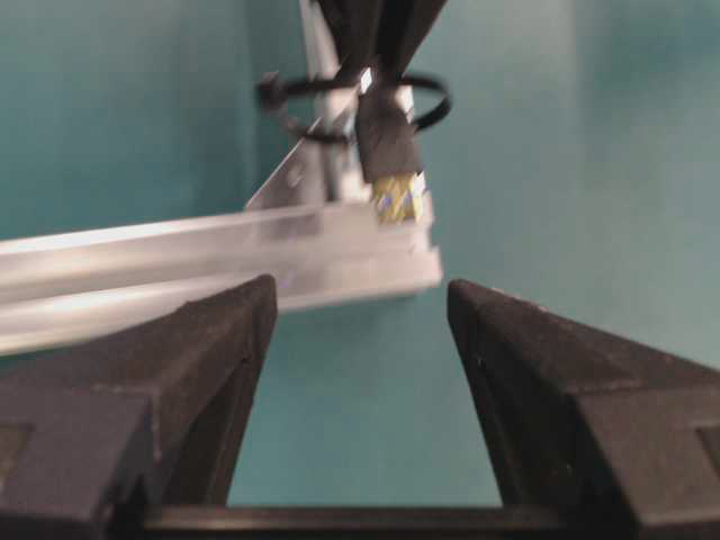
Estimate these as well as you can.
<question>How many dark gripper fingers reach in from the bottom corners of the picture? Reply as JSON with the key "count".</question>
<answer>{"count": 2}</answer>
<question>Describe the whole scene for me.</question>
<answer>A wrist or gripper camera looks past two dark gripper fingers at a plain teal surface. A pale, silvery bar runs in from the left, and at its end is a dark part with a small yellow piece and a dark, curved loop around it. The view is slightly blurry.</answer>
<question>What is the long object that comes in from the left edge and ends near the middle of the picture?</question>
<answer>It is a pale, silvery bar that looks like a metal rail or beam.</answer>
<question>Is the spot at [438, 350] nearer the camera than the spot at [387, 135] is? Reply YES or NO.</question>
<answer>NO</answer>
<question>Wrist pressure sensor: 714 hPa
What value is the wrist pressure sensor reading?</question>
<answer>714 hPa</answer>
